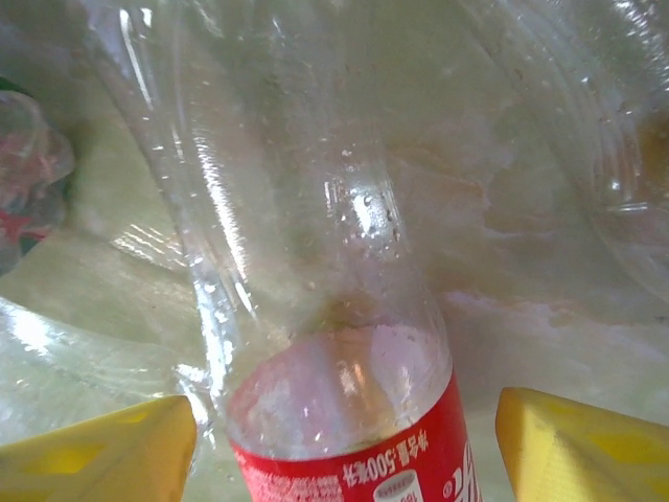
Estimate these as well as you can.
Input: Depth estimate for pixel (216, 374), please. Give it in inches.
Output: That's 5.9 inches.
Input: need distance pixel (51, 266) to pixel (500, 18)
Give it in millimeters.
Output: Just about 170 millimeters.
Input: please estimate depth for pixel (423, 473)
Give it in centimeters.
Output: It's about 8.8 centimeters away.
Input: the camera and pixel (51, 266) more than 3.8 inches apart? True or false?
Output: true
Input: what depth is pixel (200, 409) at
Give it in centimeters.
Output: Looks like 15.6 centimeters.
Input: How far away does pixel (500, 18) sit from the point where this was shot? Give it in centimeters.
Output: 11.0 centimeters from the camera.
